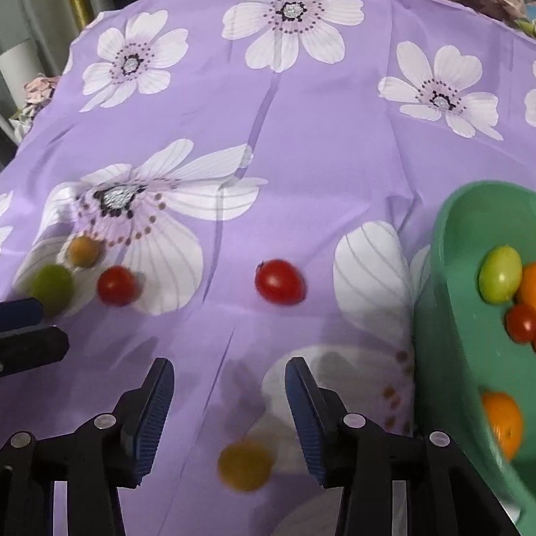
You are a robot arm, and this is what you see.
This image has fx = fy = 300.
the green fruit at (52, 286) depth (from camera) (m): 0.20
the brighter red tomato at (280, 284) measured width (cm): 3
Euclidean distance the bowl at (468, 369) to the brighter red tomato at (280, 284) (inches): 5
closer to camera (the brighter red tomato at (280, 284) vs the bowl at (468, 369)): bowl
